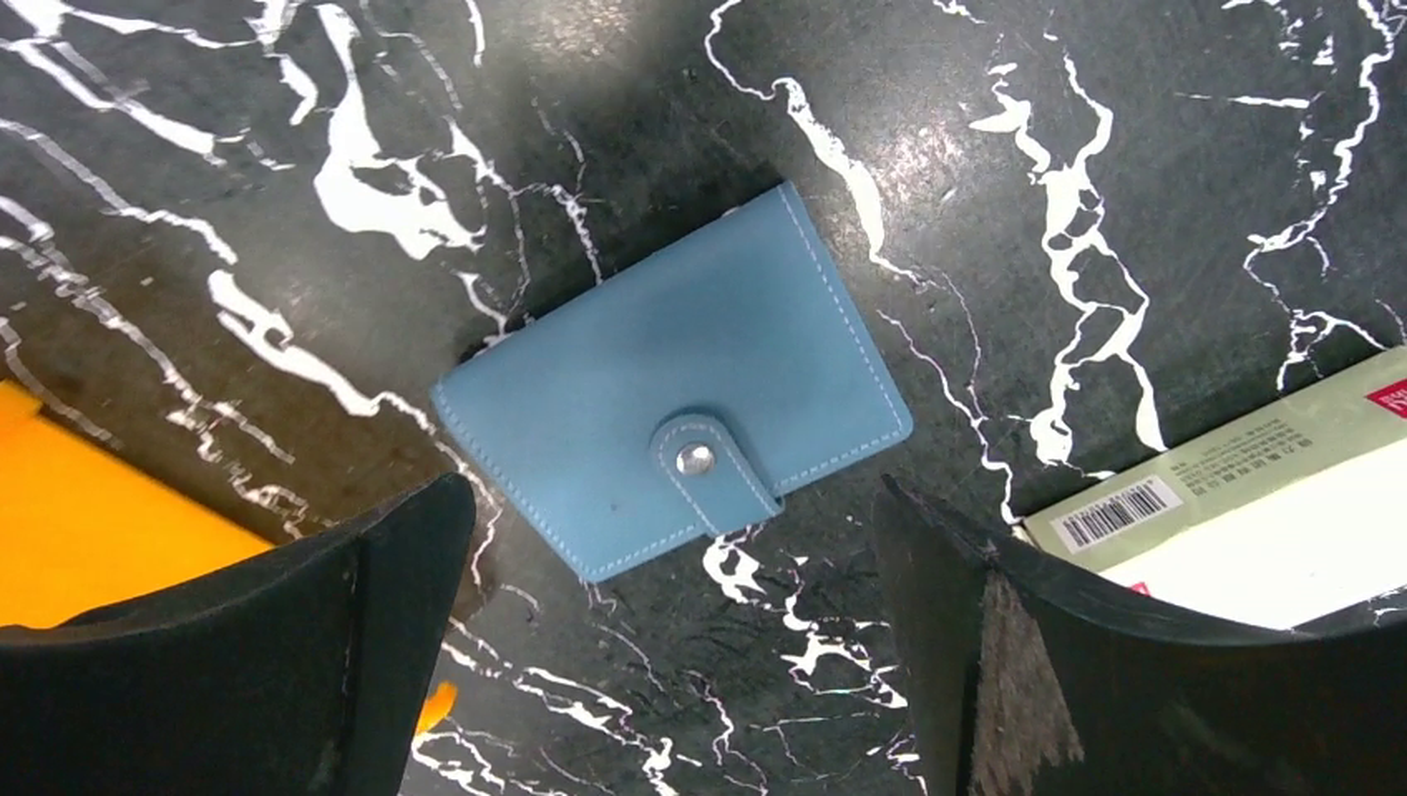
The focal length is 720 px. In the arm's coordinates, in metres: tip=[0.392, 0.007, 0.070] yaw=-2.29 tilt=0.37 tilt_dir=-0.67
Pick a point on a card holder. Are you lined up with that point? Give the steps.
Card holder: at (691, 390)
Going straight down, the gripper lands at: (673, 409)
Offset right in the image ≈ 0.005 m
Offset up in the image ≈ 0.004 m
Image right, in the arm's axes = (cos(yaw), sin(yaw)) = (cos(-2.29), sin(-2.29)) = (-0.659, -0.752)
Image up, in the arm's axes = (-sin(yaw), cos(yaw)) = (0.752, -0.659)
Move = offset right × image right + offset up × image up = 0.005 × (-0.659, -0.752) + 0.004 × (0.752, -0.659) = (0.000, -0.006) m
Goal = tip + move = (0.392, 0.007) + (0.000, -0.006) = (0.392, 0.001) m
Length of the move = √(0.000² + (-0.006)²) = 0.006 m
Lined up (within 0.02 m)? 0.006 < 0.02, so yes
